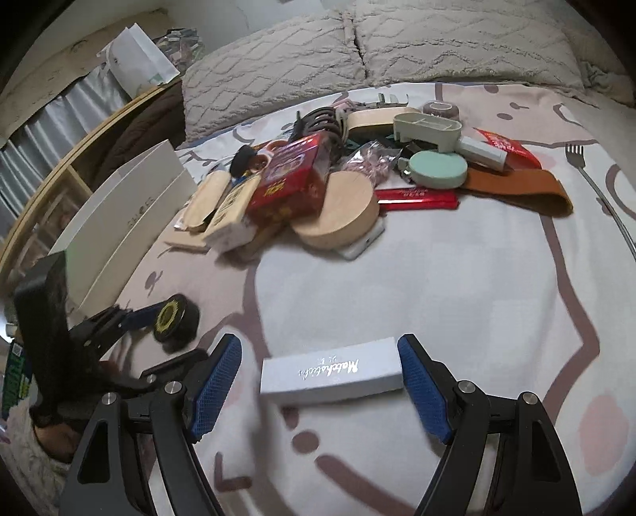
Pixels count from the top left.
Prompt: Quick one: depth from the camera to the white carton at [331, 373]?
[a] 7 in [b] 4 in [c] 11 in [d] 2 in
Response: [b] 4 in

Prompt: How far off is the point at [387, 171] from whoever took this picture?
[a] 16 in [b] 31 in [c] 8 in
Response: [c] 8 in

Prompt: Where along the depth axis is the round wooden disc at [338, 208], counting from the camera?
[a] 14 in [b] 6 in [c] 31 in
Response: [b] 6 in

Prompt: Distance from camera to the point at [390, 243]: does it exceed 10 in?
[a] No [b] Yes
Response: [a] No

